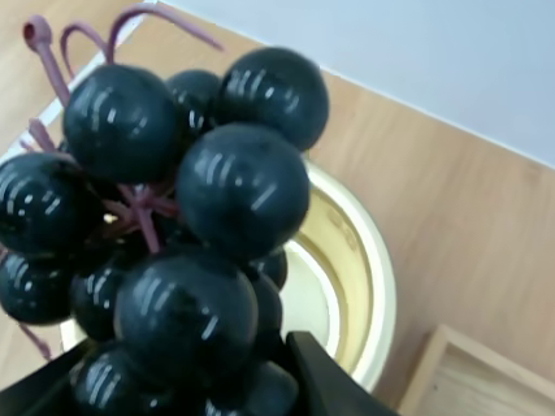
Seen from the camera, the surface at <554, 164> lies at a depth of 35 cm.
The surface at <324, 63> sits deeper in the scene than the surface at <455, 73>, by 6 cm.
The camera is separated from the surface at <442, 268> by 32 cm.
The surface at <428, 260> appears at a camera distance of 33 cm.
Along the camera's viewing axis, the surface at <16, 55> is 42 cm out.
Judging by eye, the surface at <393, 365> is 30 cm from the camera.
